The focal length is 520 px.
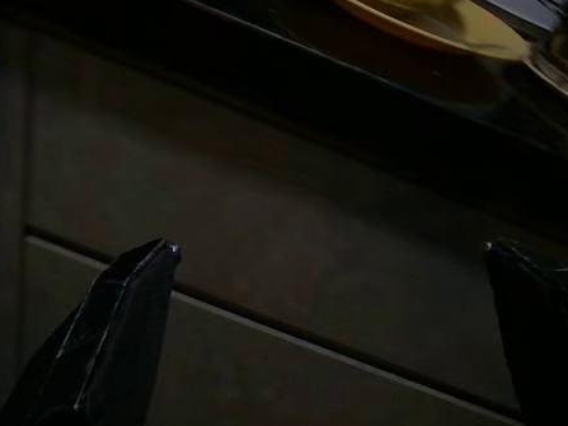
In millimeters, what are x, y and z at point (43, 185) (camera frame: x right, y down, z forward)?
(-181, -22, 392)

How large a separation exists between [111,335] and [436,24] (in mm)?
394

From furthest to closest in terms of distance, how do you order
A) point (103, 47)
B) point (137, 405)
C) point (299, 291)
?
point (299, 291)
point (103, 47)
point (137, 405)

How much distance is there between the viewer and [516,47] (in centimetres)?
42.1

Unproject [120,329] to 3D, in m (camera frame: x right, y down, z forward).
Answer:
(-0.024, 0.017, 0.078)

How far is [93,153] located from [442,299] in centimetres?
28.0

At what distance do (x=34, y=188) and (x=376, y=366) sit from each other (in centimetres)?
31.3

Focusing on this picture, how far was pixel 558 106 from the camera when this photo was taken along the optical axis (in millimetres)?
375

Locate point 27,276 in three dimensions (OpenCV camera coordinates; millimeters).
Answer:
(-221, 54, 449)

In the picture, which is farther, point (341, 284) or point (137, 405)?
point (341, 284)

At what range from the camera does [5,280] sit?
0.455m

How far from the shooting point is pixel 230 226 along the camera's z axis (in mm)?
386

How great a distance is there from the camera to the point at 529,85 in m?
0.390

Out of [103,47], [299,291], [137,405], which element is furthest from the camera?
[299,291]

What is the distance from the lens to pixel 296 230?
37.9 centimetres

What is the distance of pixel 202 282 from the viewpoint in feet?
1.381

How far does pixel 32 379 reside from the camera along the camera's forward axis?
70 mm

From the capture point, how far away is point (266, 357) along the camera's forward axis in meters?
0.460

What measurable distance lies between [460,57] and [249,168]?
0.179m

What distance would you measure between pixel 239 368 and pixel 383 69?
0.984ft

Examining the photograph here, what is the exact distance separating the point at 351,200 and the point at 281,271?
8.5cm

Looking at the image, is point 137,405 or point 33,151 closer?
point 137,405

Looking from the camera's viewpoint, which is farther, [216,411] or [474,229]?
[216,411]
